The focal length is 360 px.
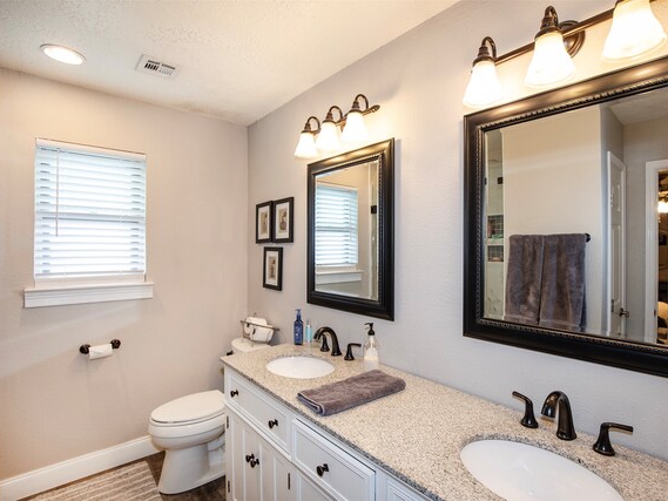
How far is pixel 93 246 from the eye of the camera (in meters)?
2.42

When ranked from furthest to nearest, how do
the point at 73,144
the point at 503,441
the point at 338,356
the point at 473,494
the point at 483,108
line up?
the point at 73,144
the point at 338,356
the point at 483,108
the point at 503,441
the point at 473,494

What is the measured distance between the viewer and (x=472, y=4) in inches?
55.4

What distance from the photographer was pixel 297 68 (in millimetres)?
2063

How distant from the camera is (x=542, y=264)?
1211mm

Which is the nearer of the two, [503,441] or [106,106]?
[503,441]

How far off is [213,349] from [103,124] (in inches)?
70.2

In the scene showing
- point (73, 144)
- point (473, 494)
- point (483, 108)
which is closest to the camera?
point (473, 494)

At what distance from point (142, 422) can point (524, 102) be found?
3.01m

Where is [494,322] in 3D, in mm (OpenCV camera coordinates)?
(613, 272, 1322)

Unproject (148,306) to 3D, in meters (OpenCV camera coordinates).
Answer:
(-1.32, 0.40, 2.60)

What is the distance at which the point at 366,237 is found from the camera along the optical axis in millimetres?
1885

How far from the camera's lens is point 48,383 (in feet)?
7.47

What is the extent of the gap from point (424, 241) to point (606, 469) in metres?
0.98

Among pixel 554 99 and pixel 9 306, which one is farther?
pixel 9 306

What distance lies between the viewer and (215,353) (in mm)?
2898

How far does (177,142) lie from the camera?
2733mm

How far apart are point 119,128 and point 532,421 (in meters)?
2.88

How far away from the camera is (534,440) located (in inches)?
41.4

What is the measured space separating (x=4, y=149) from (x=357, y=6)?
2156 mm

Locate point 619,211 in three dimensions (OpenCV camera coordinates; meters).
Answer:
(0.86, -0.12, 1.03)

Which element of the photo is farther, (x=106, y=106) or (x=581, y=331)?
(x=106, y=106)

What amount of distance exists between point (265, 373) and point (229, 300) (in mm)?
1387
